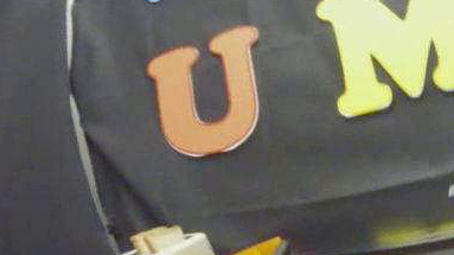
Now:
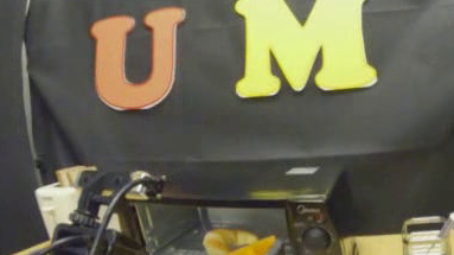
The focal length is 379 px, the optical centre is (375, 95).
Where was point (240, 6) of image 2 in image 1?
[322, 11]
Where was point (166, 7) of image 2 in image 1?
[233, 28]
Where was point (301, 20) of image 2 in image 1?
[400, 14]
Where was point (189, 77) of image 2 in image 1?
[276, 104]
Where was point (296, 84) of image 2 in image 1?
[412, 89]
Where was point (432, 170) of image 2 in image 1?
out of view
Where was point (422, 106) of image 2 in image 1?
out of view
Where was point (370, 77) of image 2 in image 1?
out of view
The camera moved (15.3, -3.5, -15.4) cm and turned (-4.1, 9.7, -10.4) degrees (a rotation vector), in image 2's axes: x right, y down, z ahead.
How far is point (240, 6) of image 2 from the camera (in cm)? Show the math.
Match in image 1: (322, 11)
Lens distortion: too large to triangulate
Estimated depth: about 94.2 cm
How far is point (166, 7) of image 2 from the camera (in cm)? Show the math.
Match in image 1: (233, 28)
Lens distortion: too large to triangulate
Estimated depth: about 92.2 cm
